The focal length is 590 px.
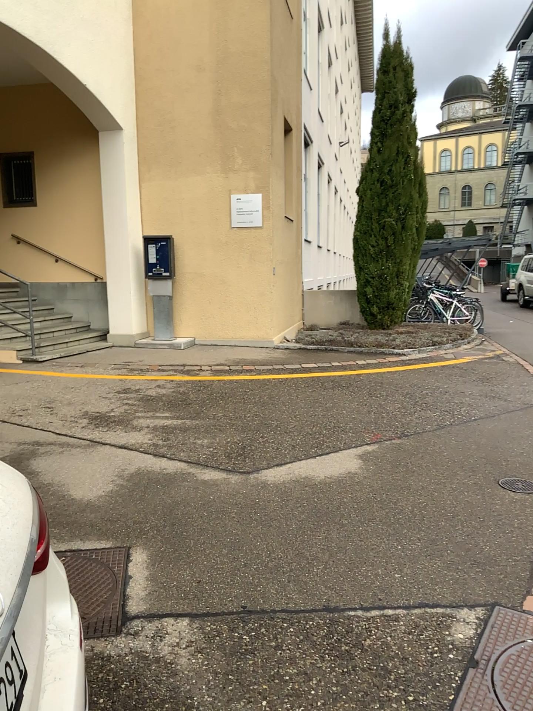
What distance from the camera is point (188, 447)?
190 inches

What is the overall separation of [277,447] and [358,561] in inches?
77.7

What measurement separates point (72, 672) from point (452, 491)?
2.87 metres

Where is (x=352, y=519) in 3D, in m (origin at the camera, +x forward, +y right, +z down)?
(3.45, 0.51, 1.00)

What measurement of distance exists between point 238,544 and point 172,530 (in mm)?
402

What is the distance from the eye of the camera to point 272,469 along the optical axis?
4336 millimetres

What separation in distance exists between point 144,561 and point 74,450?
200 centimetres

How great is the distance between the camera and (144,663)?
223 centimetres

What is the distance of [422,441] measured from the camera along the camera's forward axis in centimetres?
494

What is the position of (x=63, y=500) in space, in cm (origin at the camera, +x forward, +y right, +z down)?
(361, -123, 93)

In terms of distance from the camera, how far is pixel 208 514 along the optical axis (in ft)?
11.5

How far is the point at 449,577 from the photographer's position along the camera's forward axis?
2.85 metres

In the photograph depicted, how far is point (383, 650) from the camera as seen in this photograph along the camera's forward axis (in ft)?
7.62

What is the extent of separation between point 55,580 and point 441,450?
141 inches

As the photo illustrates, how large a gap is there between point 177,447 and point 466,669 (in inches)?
118

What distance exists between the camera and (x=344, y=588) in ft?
8.99

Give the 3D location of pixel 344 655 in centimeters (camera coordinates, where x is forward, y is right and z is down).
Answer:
(229, 31, 119)

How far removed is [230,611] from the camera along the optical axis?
257cm
